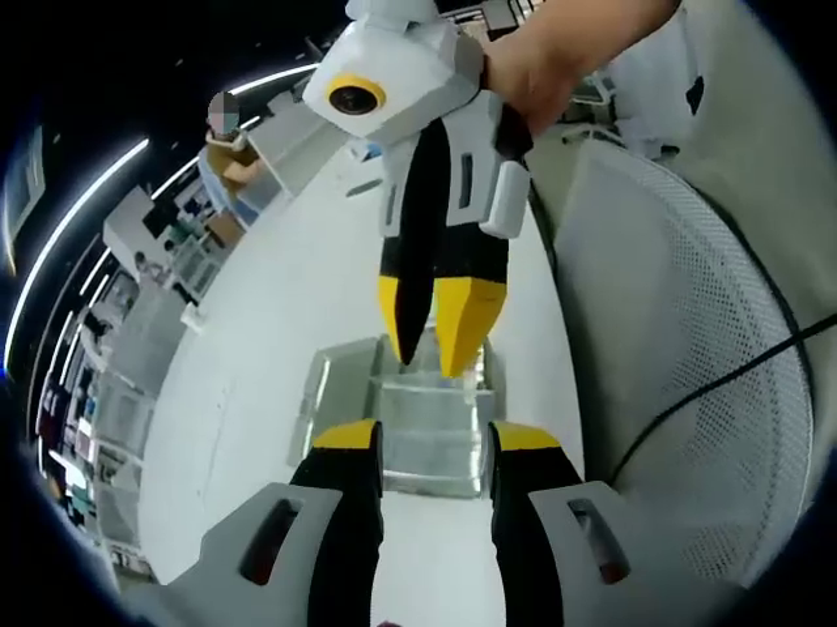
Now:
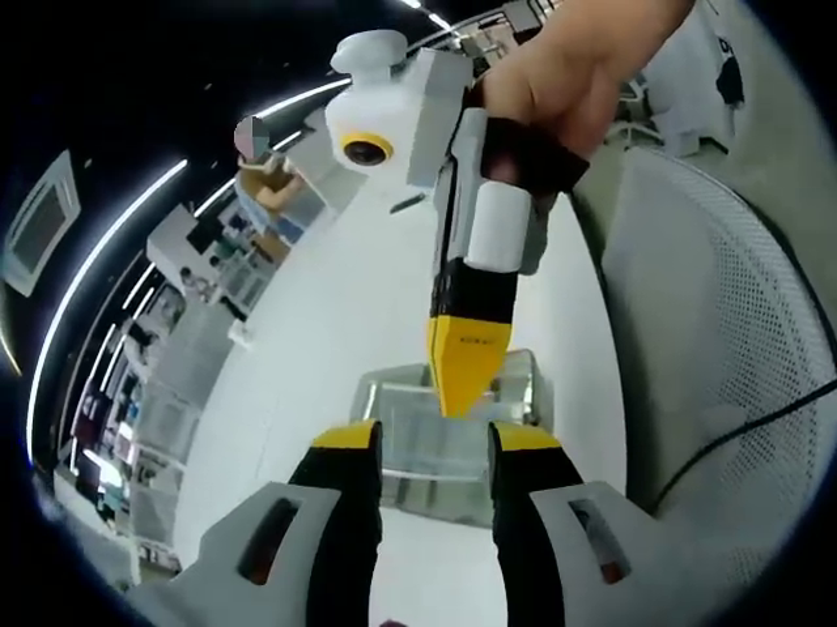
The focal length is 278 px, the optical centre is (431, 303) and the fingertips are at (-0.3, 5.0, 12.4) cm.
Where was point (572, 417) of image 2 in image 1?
[524, 388]
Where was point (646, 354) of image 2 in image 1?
[594, 329]
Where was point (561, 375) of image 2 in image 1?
[512, 349]
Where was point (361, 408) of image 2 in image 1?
[315, 384]
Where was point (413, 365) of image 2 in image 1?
[366, 339]
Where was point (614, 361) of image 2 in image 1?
[564, 336]
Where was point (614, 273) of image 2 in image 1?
[564, 258]
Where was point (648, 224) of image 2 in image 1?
[598, 210]
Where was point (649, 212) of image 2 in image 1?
[599, 199]
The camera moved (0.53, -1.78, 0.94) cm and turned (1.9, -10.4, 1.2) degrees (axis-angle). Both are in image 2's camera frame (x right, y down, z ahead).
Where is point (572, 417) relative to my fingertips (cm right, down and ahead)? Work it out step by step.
In image 1: (524, 388)
Lens distortion: too large to triangulate
Depth ≈ 22.1 cm
Right of the camera ≈ 13.3 cm
Down from the camera ≈ 10.7 cm
Offset = (right, down, depth) - fingertips = (13.3, 10.7, 22.1) - (-0.3, 5.0, 12.4) = (13.6, 5.7, 9.7) cm
Would closing now pinch that exact spot? no
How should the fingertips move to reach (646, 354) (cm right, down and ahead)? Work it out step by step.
In image 1: (594, 329)
Lens distortion: too large to triangulate
Depth ≈ 20.5 cm
Right of the camera ≈ 20.8 cm
Down from the camera ≈ 5.0 cm
Offset = (right, down, depth) - fingertips = (20.8, 5.0, 20.5) - (-0.3, 5.0, 12.4) = (21.1, 0.0, 8.1) cm
Would closing now pinch that exact spot? no
